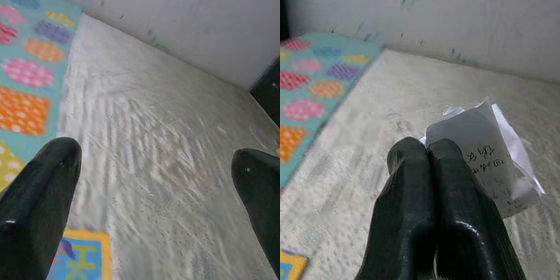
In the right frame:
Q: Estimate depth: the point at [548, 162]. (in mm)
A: About 756 millimetres.
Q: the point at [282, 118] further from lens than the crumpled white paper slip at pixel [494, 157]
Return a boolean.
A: True
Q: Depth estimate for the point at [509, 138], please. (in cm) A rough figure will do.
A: About 12 centimetres.
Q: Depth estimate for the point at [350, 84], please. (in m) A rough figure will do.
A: About 0.90 metres.
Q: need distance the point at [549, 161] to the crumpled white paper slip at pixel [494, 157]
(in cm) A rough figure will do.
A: About 74 centimetres.
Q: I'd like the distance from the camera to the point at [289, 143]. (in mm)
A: About 597 millimetres.
